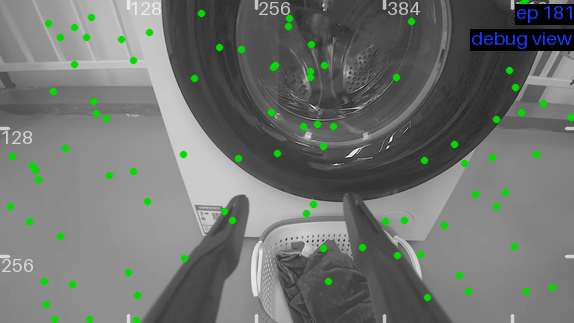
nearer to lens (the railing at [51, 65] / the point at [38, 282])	the point at [38, 282]
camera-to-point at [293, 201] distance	21 in
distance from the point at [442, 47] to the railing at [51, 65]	62 in
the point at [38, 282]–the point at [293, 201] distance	25 in
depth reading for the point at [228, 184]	21 in
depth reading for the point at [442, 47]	14 in
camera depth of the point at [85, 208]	29 in
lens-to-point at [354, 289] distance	17 in
